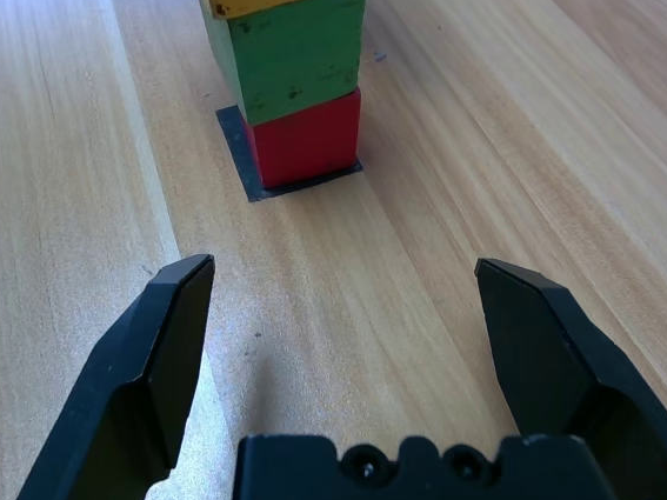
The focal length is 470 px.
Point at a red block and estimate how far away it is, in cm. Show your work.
Pixel: (308, 144)
Opposite edges: (254, 158), (357, 127)
Apparent span = sqrt((357 - 254)^2 + (158 - 127)^2) = 108 px
Actual span: about 4.1 cm
Distance from the camera = focal length * actual span / apparent span = 470 * 4.1 / 108 = 17.8 cm
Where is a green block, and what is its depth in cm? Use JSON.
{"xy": [287, 57], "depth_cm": 14.0}
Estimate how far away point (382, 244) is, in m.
0.179
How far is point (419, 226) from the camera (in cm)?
18.3
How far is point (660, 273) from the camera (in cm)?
16.8
